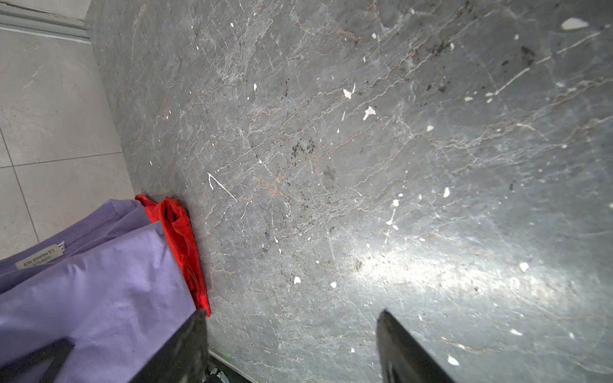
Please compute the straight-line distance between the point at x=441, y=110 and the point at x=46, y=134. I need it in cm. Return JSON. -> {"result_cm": 76.0}
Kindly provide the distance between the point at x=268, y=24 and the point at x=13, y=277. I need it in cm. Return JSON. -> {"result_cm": 39.7}
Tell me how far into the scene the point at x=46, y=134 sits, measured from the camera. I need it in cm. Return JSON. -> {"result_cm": 50.5}
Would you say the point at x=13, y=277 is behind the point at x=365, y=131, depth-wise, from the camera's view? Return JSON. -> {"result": true}
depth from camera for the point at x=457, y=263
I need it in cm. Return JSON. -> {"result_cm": 18.9}
